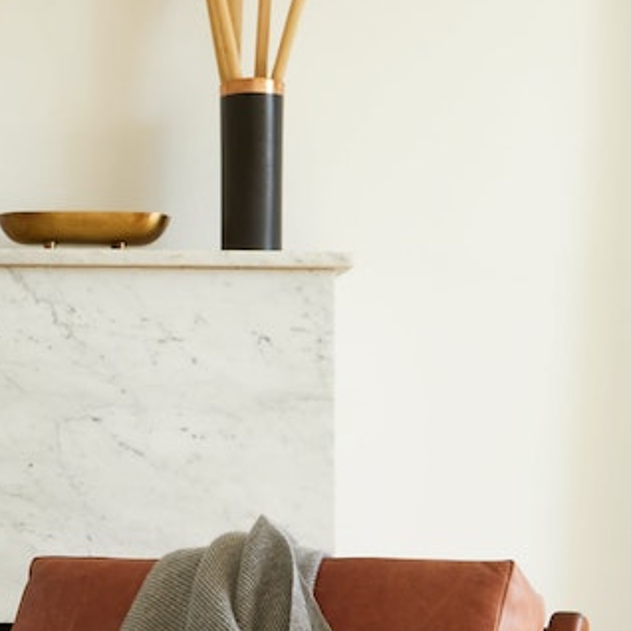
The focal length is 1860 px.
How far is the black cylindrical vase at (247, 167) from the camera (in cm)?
280.5
